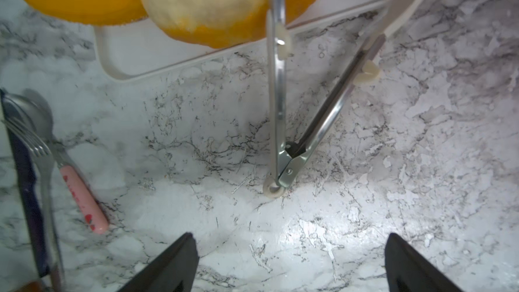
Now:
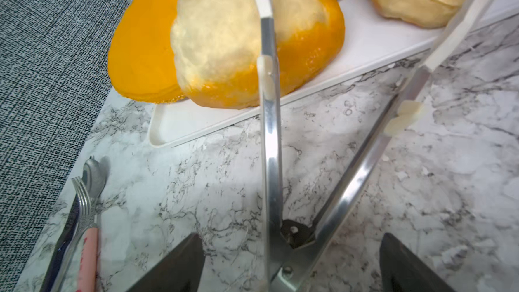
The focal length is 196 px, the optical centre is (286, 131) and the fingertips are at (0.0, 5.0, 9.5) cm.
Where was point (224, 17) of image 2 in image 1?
out of view
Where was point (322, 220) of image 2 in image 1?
[310, 138]
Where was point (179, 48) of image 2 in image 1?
out of view
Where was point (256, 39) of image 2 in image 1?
out of view
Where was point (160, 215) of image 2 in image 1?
[151, 146]
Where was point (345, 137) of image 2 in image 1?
[318, 77]
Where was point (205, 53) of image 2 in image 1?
out of view
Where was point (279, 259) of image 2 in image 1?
[283, 163]
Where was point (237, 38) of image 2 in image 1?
out of view
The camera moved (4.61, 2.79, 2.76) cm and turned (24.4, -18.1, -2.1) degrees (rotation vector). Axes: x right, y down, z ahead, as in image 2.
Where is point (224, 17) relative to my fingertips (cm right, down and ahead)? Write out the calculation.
Match in image 1: out of view, so can't triangulate
Estimated depth ≈ 12.4 cm
Right of the camera ≈ -3.9 cm
Down from the camera ≈ -6.7 cm
Offset = (right, down, depth) - fingertips = (-3.9, -6.7, 12.4) - (0.0, 5.0, 9.5) = (-3.9, -11.7, 2.9) cm
Between the fingers? no
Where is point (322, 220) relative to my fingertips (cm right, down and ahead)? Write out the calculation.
Match in image 1: (310, 138)
Lens distortion: small
With the camera's turn undone = (310, 138) rotated by (-24.4, 18.1, 2.1) degrees = (384, 238)
Disparity in x = 384 - 322 = 62 px
Pixels from centre = 384 - 286 = 98 px
Depth = (focal length × move right - pixels from centre × move ahead) / disparity = (196 × 4.61 - 98 × 2.76) / 62 = (903.56 - 270.48) / 62 = 633.08 / 62 = 10.2 cm
Right of the camera ≈ 1.9 cm
Down from the camera ≈ 4.3 cm
Offset = (right, down, depth) - fingertips = (1.9, 4.3, 10.2) - (0.0, 5.0, 9.5) = (1.9, -0.7, 0.7) cm
Between the fingers? maybe
